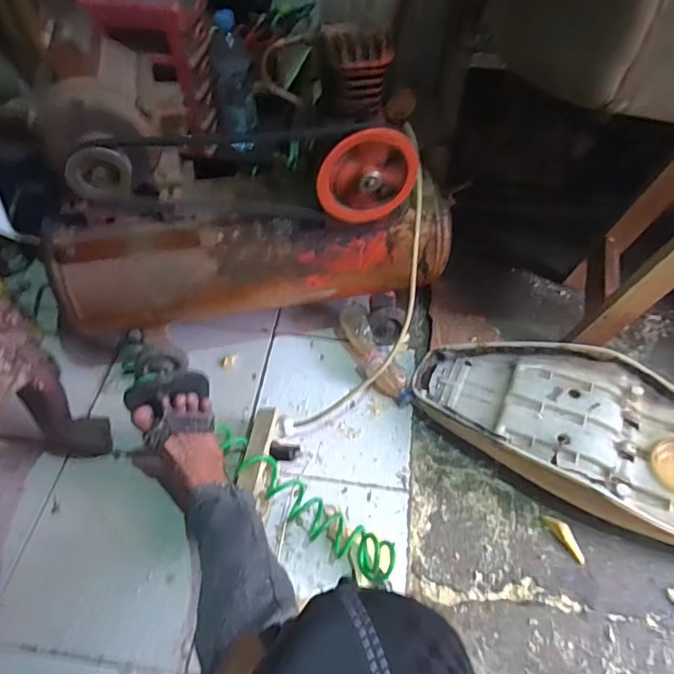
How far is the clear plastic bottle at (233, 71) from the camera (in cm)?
93.8
